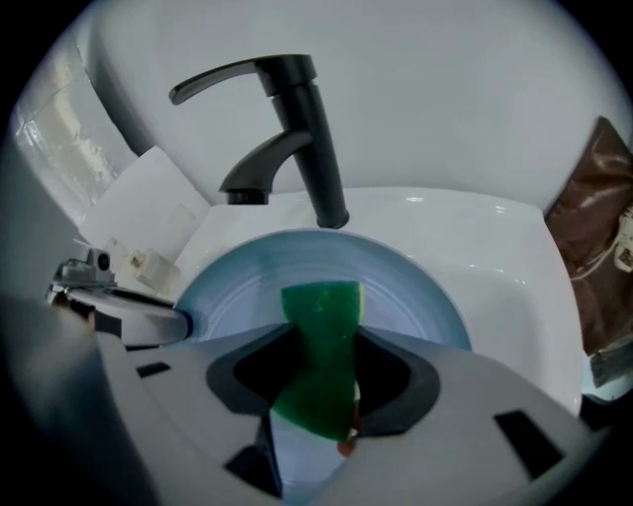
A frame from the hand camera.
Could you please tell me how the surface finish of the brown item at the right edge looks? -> Shiny and wrinkled
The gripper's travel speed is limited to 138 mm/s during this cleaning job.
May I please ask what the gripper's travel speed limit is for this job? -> 138 mm/s
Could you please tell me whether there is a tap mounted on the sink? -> Yes, there is.
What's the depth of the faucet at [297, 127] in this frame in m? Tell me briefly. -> Depth: 0.099 m.
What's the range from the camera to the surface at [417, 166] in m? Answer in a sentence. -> That's 0.174 m.
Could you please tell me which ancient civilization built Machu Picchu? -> Machu Picchu was built by the Inca civilization.
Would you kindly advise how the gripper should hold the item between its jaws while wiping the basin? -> Keep a firm but gentle grip and press it lightly against the surface while wiping.
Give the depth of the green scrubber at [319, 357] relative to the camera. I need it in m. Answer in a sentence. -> The camera is 0.090 m from the green scrubber at [319, 357].
